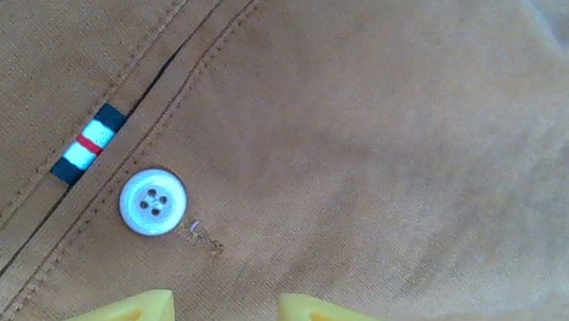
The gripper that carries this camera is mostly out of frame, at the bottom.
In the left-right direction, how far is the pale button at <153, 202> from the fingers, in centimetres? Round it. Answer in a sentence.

Centering the tool tip on the pale button at <153, 202> calls for a sideways translation of 2 centimetres to the left.

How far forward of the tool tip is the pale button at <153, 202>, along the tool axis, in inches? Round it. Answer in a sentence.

Along the gripper's pointing direction, the pale button at <153, 202> lies ahead of the fingertips by 2 inches.

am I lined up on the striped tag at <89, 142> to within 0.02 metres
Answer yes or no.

No

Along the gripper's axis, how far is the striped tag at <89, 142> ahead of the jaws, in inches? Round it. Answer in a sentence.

Only counting the approach direction, the striped tag at <89, 142> is forward of the fingertip plane by 2 inches.

